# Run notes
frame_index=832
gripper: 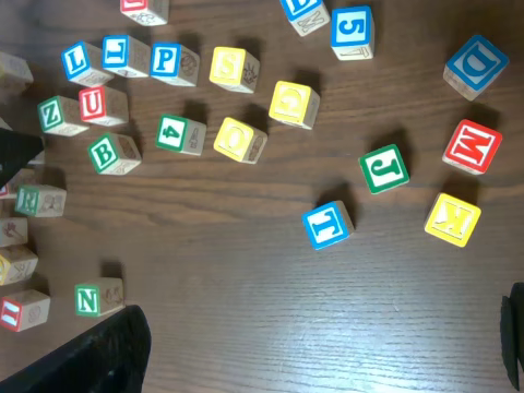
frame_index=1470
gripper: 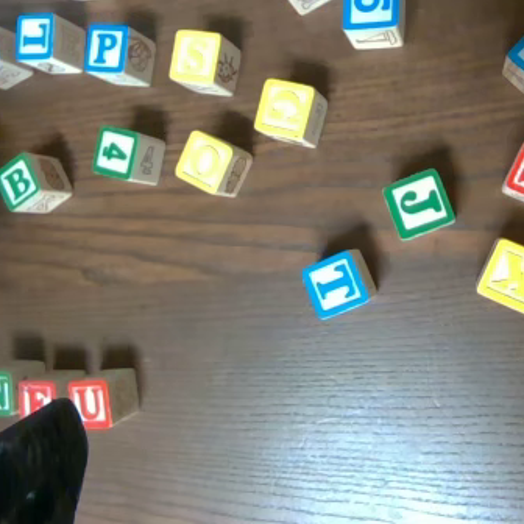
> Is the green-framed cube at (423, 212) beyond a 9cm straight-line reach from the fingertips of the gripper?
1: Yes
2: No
1
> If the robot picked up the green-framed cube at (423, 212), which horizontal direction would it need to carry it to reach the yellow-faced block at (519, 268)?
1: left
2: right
2
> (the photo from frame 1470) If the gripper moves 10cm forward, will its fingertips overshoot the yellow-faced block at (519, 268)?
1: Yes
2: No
2
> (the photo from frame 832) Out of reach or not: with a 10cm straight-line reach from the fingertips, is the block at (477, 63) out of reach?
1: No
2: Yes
2
